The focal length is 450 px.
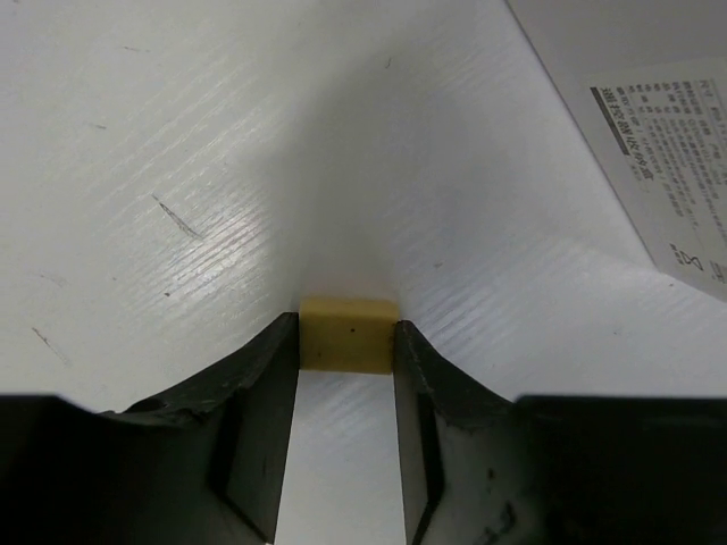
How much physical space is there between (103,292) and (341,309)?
7.8 centimetres

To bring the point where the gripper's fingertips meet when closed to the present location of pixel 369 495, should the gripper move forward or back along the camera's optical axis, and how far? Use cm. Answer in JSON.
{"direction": "forward", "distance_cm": 2.8}

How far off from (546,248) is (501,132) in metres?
0.042

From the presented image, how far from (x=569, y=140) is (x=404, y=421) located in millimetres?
100

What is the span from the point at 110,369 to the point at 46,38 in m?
0.103

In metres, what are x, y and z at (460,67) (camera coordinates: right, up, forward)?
(0.028, 0.061, 0.130)

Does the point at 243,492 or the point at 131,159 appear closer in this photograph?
the point at 243,492

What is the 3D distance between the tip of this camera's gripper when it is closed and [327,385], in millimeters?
26

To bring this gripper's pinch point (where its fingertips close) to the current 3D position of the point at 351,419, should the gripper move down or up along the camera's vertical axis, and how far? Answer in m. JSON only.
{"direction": "down", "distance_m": 0.037}

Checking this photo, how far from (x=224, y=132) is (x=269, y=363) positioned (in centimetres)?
7.3

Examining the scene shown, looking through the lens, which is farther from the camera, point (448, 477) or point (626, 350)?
point (626, 350)

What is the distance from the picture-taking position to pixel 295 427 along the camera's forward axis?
0.165 m

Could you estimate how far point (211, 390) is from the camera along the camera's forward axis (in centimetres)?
8.4

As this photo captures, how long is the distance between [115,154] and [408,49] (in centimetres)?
9.2

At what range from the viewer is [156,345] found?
152 mm

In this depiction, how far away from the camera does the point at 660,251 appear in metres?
0.142

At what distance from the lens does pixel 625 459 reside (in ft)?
0.100

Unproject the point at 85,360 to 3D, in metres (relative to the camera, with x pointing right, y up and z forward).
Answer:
(-0.096, -0.029, 0.152)

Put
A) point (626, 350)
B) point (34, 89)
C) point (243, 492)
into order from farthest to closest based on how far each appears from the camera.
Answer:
point (626, 350), point (34, 89), point (243, 492)

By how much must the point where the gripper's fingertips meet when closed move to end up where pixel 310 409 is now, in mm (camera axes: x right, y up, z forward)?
(-13, -32, 14)

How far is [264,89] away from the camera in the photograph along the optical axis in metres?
0.129

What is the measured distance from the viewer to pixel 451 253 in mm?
148

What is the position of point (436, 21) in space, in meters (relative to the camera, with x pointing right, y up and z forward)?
(0.021, 0.073, 0.126)

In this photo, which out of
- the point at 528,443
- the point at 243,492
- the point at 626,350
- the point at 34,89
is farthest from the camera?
the point at 626,350

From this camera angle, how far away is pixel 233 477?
0.076m

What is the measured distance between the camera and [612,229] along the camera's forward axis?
148mm

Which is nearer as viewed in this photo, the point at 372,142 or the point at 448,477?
the point at 448,477
